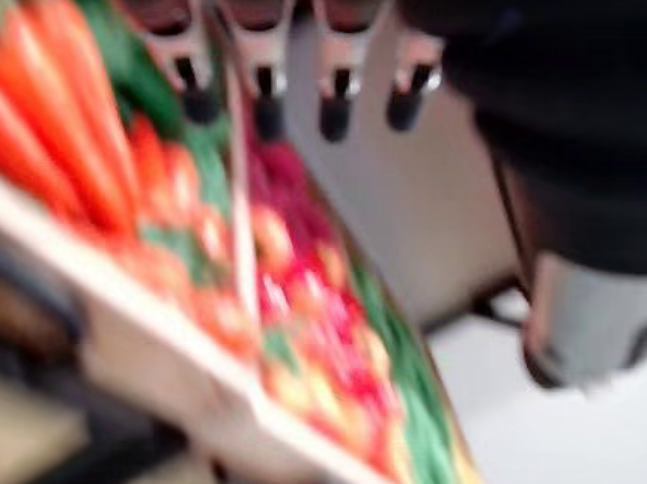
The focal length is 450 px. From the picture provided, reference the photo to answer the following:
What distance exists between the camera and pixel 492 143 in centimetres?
12.3

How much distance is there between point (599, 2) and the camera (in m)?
0.059

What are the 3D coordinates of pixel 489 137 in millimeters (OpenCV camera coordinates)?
(45, -28, 124)

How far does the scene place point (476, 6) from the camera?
66 mm

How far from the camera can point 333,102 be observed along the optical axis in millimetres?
179

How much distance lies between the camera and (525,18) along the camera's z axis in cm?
6.5

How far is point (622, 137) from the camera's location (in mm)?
97

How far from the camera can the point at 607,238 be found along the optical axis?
0.130m

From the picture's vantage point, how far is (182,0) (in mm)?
78

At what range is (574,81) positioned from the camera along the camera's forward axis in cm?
7.8
